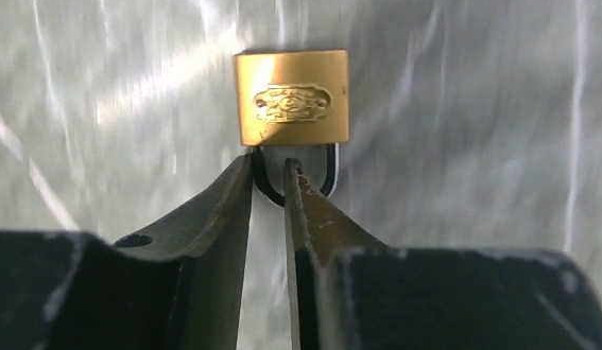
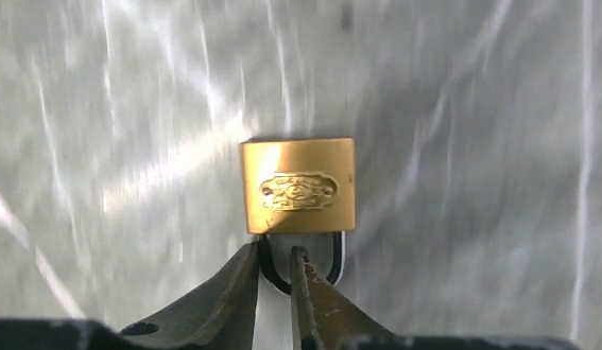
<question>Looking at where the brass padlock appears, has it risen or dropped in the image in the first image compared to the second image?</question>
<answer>risen</answer>
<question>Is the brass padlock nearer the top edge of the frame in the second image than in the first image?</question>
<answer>no</answer>
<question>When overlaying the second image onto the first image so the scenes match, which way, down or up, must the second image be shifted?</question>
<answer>up</answer>
